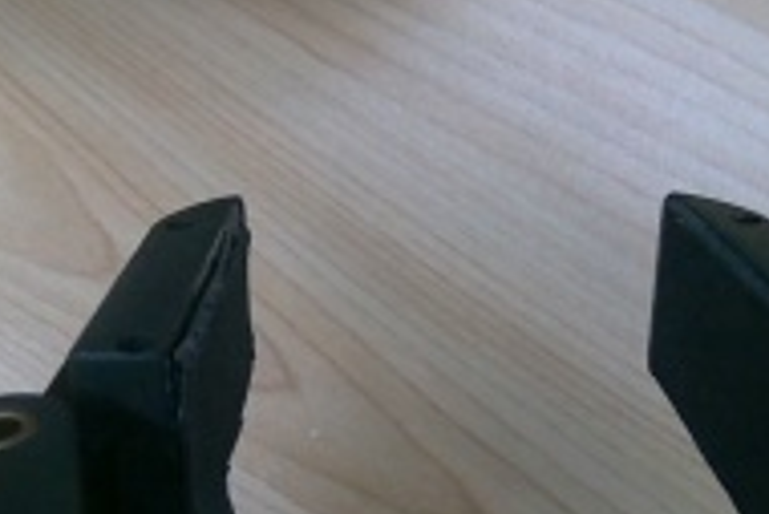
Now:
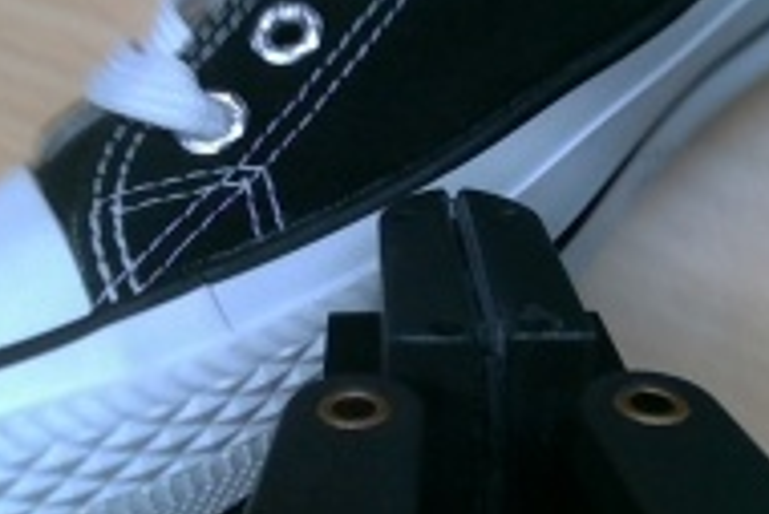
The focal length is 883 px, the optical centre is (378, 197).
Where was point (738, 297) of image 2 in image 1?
out of view
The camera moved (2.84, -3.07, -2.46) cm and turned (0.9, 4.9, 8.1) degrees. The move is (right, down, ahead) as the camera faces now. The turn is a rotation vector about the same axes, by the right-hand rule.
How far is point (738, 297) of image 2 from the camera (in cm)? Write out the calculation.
In image 1: out of view, so can't triangulate
Depth by eye ≈ 19.5 cm
